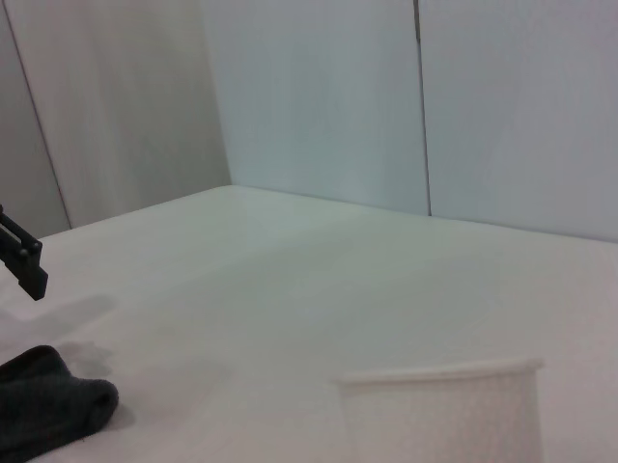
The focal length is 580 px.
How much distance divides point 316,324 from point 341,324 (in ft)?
0.062

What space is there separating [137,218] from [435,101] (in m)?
0.425

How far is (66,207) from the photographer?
1850mm

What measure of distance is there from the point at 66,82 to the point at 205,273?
122.3cm

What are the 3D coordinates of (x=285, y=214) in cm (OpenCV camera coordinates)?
(-3.6, -2.3, 70.2)

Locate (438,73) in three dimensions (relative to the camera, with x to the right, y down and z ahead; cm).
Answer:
(11.6, -15.1, 55.2)

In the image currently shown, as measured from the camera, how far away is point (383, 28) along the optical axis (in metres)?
0.586

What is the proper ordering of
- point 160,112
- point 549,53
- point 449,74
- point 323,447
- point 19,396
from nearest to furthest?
point 323,447 → point 19,396 → point 549,53 → point 449,74 → point 160,112

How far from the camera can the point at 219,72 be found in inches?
32.35

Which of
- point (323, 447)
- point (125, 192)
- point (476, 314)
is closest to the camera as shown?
point (323, 447)

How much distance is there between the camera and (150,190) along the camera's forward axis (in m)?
1.382

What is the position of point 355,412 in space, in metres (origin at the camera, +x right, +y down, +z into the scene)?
(0.021, 0.093, 0.306)

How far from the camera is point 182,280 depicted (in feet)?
1.789

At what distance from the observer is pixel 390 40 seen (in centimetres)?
58.4

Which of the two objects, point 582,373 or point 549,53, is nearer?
point 582,373

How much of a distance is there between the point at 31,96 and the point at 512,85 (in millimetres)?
1642

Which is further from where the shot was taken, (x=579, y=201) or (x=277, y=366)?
(x=579, y=201)

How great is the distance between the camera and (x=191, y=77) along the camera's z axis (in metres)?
1.124

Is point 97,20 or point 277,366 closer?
point 277,366

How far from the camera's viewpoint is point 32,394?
1.086 ft

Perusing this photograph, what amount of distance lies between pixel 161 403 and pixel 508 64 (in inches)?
15.11

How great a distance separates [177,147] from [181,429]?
98.3 cm

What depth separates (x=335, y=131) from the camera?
2.238 feet
